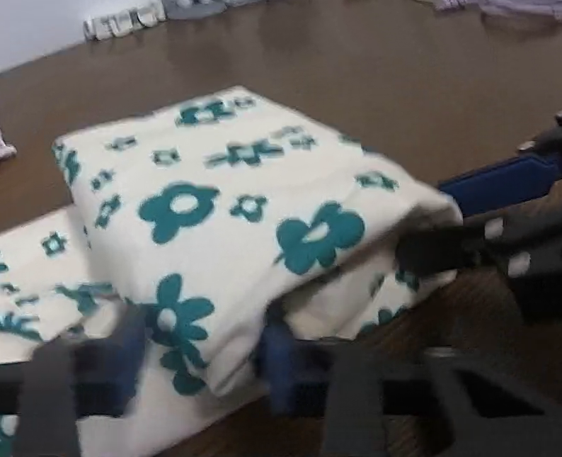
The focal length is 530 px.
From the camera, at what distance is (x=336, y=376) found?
0.097 m

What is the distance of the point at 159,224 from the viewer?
178 mm

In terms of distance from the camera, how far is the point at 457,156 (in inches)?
11.89

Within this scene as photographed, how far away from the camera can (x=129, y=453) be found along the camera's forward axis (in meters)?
0.155

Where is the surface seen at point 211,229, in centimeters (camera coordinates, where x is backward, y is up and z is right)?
(-17.1, -0.1, -2.3)

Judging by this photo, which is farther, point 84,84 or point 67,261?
point 84,84

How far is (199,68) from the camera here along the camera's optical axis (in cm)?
47.7

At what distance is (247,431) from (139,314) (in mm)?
59

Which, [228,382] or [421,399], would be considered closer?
[421,399]

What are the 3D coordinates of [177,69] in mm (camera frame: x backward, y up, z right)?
(-486, 154, -99)

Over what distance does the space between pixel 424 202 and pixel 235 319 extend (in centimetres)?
7.6

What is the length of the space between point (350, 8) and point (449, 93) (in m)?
0.298

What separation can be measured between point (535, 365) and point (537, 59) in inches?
13.97

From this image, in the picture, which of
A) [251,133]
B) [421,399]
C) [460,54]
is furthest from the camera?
[460,54]

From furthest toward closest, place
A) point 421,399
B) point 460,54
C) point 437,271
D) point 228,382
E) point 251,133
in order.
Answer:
1. point 460,54
2. point 251,133
3. point 437,271
4. point 228,382
5. point 421,399

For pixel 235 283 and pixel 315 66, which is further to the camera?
pixel 315 66

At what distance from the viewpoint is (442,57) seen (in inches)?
17.47

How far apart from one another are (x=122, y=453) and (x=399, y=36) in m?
0.478

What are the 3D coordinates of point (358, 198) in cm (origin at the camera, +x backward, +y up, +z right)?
(-17.0, 0.9, 2.5)

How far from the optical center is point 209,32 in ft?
1.940

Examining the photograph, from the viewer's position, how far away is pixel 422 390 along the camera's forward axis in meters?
0.095

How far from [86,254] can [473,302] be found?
0.180m

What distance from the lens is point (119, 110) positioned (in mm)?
413
